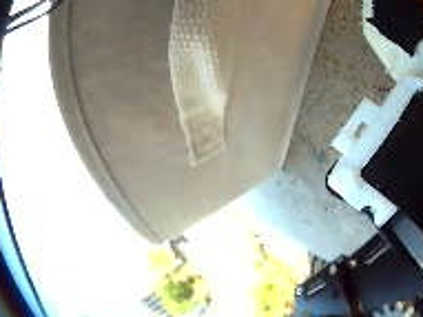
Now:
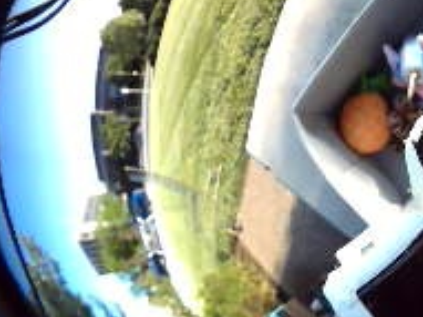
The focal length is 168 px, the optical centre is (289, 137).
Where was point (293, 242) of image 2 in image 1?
hidden
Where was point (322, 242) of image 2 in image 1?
hidden
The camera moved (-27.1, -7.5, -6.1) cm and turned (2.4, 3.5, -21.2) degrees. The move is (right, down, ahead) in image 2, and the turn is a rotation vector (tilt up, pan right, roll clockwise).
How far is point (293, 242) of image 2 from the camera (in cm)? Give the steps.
Same point in image 1: hidden, so can't triangulate
Estimated depth ≈ 123.5 cm
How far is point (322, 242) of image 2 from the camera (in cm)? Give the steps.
Same point in image 1: hidden, so can't triangulate
Estimated depth ≈ 105.4 cm
